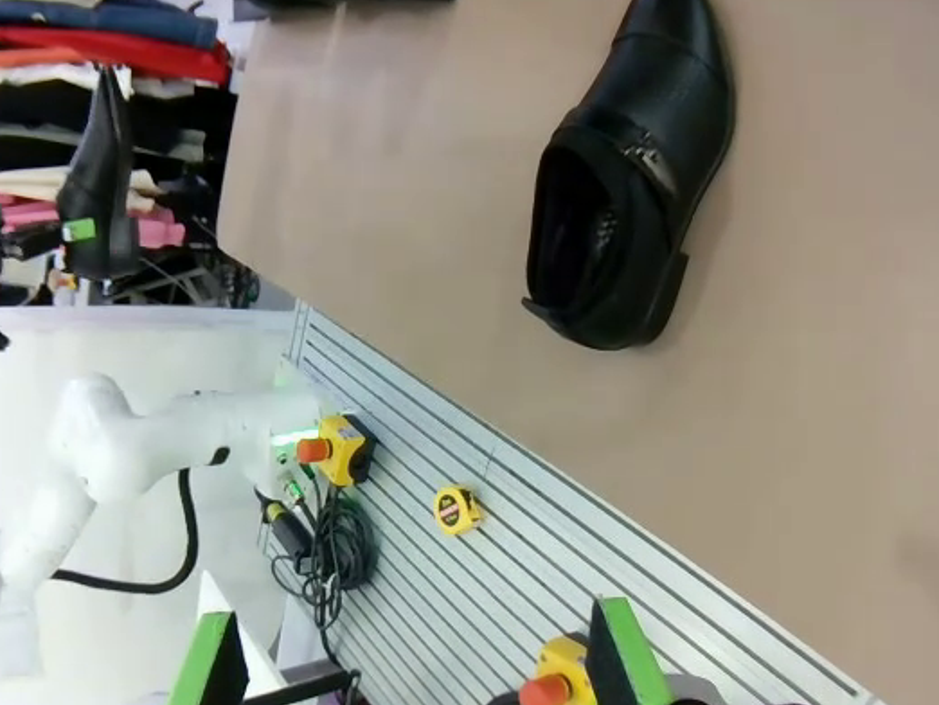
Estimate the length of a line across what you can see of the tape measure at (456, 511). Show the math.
Actual span ≈ 5.6 cm
Opposite edges: (447, 488), (465, 531)
Apparent span = √((465 - 447)² + (531 - 488)²) = 47 px
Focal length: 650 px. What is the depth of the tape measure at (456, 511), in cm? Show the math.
Depth = focal length · actual span / apparent span = 650 · 5.6 / 47 = 77.4 cm
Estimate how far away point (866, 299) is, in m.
0.301
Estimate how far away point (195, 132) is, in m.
1.706
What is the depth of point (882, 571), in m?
0.301
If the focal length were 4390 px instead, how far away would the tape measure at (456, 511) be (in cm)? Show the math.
Depth = focal length · actual span / apparent span = 4390 · 5.6 / 47 = 523.1 cm
